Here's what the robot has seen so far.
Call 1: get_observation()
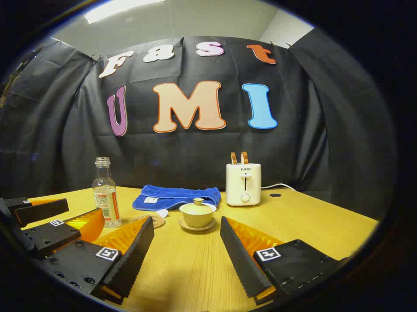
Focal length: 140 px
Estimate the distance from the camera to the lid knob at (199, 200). Somewhere near 32.3 centimeters.
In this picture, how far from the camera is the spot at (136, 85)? The depth is 66.0 centimeters.
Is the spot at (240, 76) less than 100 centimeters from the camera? Yes
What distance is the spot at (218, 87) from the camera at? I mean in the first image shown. I'd estimate 66.9 centimeters.
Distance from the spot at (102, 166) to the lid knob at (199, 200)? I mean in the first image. The distance is about 25.8 centimeters.
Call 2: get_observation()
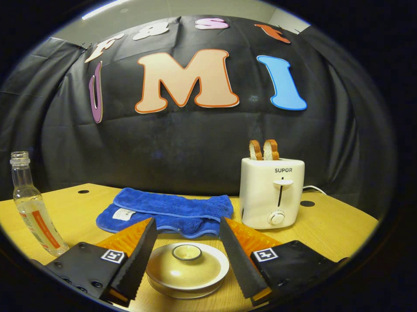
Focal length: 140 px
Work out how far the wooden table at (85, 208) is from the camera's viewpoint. About 27.9 centimeters.
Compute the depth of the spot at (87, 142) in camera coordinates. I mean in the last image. 48.1 centimeters from the camera.
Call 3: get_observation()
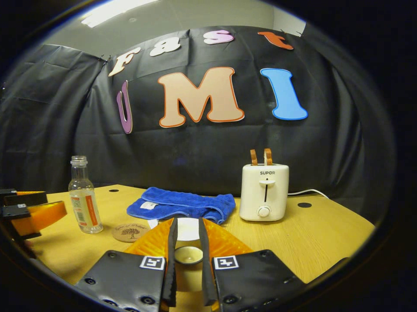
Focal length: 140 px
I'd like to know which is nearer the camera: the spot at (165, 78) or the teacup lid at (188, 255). The teacup lid at (188, 255).
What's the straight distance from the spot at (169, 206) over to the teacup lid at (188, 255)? Straight line: 34.2 centimeters.
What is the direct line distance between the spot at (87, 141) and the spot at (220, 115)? Looks like 90.0 centimeters.
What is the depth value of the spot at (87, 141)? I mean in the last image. Its depth is about 68.6 centimeters.
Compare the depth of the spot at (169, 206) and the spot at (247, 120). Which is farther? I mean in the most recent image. I think the spot at (247, 120).
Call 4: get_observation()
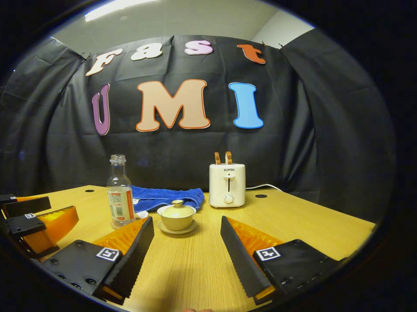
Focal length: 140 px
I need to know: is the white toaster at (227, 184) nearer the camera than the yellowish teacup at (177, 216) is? No
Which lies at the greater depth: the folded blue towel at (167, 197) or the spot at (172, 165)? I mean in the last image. The more distant is the spot at (172, 165).
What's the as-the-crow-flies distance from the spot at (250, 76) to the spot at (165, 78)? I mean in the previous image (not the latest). My estimate is 41.8 centimeters.
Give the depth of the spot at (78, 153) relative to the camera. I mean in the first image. 62.6 centimeters or so.
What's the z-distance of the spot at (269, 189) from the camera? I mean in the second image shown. Approximately 24.1 centimeters.
